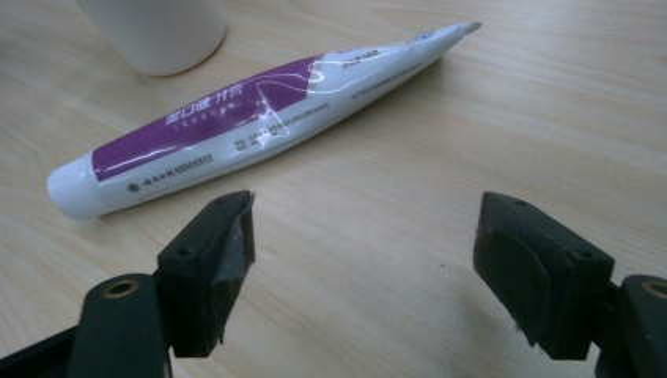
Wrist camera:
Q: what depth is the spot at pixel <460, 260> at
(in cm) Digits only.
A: 12.4
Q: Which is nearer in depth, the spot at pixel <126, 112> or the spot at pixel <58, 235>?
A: spot at pixel <58, 235>
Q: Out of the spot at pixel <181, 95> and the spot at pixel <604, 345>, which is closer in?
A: spot at pixel <604, 345>
